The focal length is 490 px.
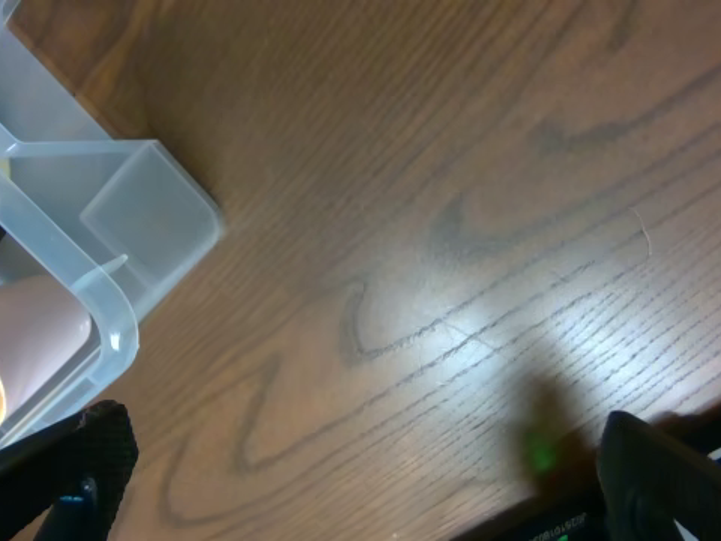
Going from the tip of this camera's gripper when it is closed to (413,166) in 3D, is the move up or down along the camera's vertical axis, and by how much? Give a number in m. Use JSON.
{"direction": "up", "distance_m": 0.091}

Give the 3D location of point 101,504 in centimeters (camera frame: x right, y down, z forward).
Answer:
(-4.7, 4.2, 8.7)

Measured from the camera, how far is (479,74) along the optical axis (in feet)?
0.80

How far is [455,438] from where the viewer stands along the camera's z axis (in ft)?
1.07

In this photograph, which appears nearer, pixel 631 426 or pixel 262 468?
pixel 631 426

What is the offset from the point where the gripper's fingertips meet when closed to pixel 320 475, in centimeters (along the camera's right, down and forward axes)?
(-2.9, 11.6, 26.3)

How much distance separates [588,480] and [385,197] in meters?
0.23

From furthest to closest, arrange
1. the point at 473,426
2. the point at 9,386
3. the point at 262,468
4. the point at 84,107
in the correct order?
the point at 262,468
the point at 473,426
the point at 84,107
the point at 9,386

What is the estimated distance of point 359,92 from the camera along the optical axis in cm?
25.5

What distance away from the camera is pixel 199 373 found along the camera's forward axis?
0.34 m

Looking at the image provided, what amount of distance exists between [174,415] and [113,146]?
19.5 centimetres

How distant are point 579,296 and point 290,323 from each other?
17.4 cm

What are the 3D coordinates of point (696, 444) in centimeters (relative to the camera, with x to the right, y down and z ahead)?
(20.1, 10.4, 29.0)

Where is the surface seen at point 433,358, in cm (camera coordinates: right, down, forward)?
(4.6, 5.5, 30.6)

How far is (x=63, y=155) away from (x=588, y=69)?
0.975ft

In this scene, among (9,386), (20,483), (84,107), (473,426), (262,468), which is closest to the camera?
(20,483)

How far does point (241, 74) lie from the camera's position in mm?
262

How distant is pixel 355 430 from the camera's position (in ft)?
1.11

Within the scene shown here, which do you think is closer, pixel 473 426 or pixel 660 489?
pixel 660 489

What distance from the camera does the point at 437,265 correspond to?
0.930 feet

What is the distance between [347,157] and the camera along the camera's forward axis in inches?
10.59

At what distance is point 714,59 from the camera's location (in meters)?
0.22

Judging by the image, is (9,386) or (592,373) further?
(592,373)

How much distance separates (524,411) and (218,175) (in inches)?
9.39

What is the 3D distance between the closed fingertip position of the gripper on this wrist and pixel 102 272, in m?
0.12

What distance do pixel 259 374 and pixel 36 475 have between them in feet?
0.87

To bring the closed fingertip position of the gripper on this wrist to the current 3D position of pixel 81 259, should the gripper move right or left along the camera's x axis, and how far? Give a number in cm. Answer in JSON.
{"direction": "left", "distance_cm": 9.2}
